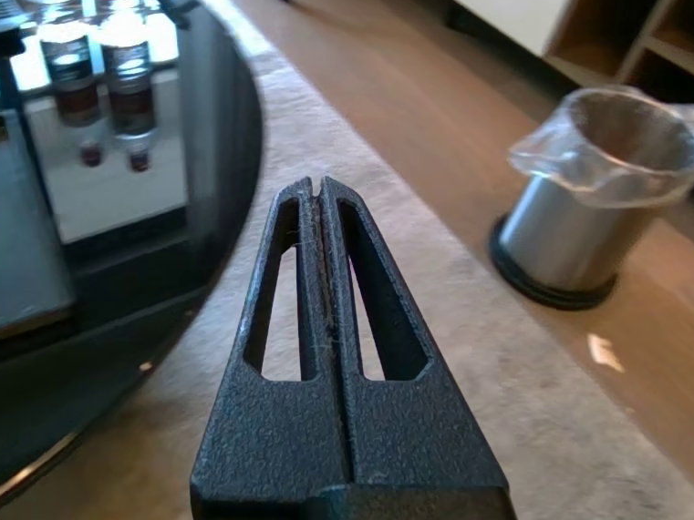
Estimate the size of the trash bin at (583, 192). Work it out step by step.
Real size: about 35.5 cm
Edges: (509, 282), (660, 102)
Size in the image = sqrt((660 - 509)^2 + (282 - 102)^2) = 235 px
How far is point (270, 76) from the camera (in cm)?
140.6
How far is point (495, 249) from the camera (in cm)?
105.8
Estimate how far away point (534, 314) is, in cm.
98.9
